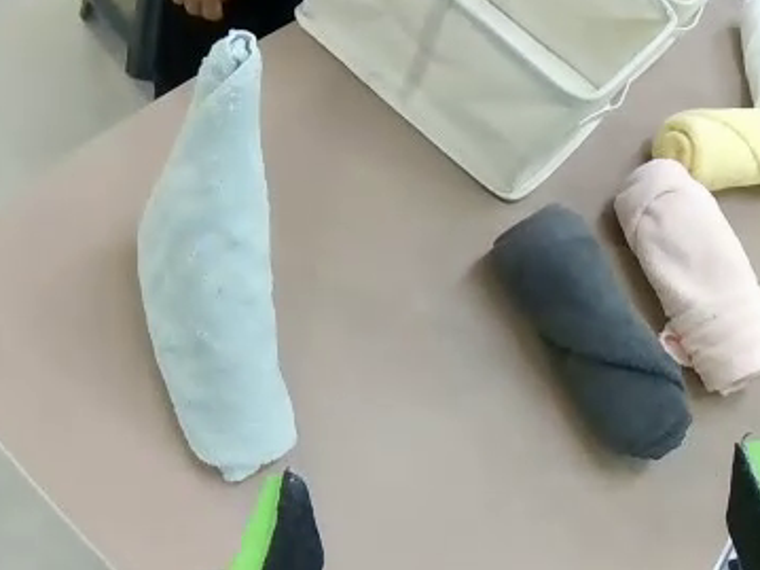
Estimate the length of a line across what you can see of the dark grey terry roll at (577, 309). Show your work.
True size ≈ 20.7 cm
Edges: (521, 221), (669, 451)
Apparent size = √((669 - 521)² + (451 - 221)²) = 274 px
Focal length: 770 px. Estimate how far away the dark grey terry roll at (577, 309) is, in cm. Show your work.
Depth = focal length · true size / apparent size = 770 · 20.7 / 274 = 58.2 cm
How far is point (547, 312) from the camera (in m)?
0.575
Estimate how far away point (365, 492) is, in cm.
50.3
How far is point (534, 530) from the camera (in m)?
0.533
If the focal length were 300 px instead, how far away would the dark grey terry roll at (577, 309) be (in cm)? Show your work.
Depth = focal length · true size / apparent size = 300 · 20.7 / 274 = 22.7 cm
